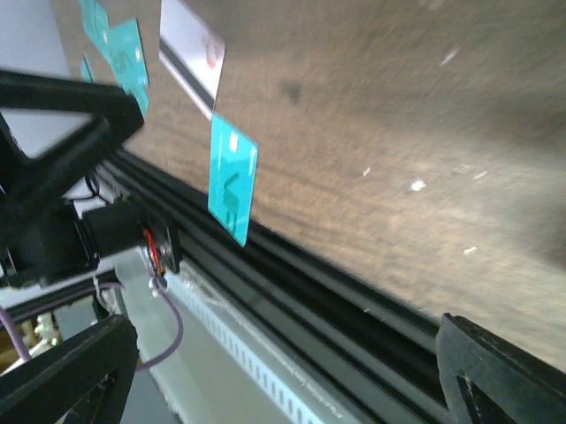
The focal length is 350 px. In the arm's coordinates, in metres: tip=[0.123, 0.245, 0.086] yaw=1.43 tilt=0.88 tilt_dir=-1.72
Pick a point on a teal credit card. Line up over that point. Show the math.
Teal credit card: pixel (233, 149)
Spot straight below the gripper: (433, 246)
Offset right in the picture: about -0.145 m
Offset up in the picture: about 0.012 m
Picture right, in the arm's axes = (cos(yaw), sin(yaw)) = (cos(1.43), sin(1.43)) = (0.140, 0.990)
Picture up, in the arm's axes = (-sin(yaw), cos(yaw)) = (-0.990, 0.140)
Move = offset right * picture right + offset up * picture up = -0.145 * (0.140, 0.990) + 0.012 * (-0.990, 0.140) = (-0.032, -0.142) m
Target = tip + move = (0.123, 0.245) + (-0.032, -0.142) = (0.091, 0.103) m
Distance to move = sqrt((-0.032)^2 + (-0.142)^2) = 0.146 m
Lined up to begin with (within 0.02 m)? 0.146 >= 0.02, so no
